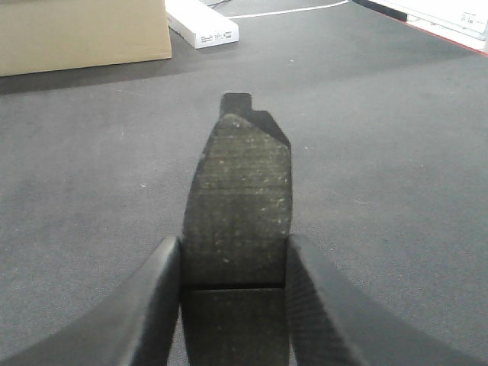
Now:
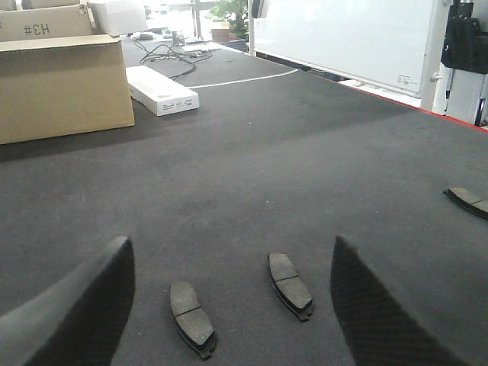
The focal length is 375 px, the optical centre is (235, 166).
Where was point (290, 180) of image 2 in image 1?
[332, 126]
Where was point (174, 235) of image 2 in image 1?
hidden
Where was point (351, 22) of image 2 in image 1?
out of view
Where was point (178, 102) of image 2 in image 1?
[216, 34]
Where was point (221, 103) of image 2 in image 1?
[262, 36]
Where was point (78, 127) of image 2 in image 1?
[116, 57]
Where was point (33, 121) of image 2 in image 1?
[72, 49]
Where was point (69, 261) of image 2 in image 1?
[109, 193]
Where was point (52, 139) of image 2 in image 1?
[90, 68]
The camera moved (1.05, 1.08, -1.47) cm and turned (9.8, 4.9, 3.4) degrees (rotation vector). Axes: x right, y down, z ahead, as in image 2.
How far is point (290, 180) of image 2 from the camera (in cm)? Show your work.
Match in image 1: (332, 126)
Lens distortion: small
Corrected for the turn = (332, 126) rotated by (-9.8, -4.9, -3.4) degrees = (297, 186)
Disparity in x = 297 - 290 = 7 px, too small to triangulate
Depth by eye ≈ 72.9 cm
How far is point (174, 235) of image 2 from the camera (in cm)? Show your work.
Match in image 1: hidden, so can't triangulate
Depth by eye ≈ 58.6 cm
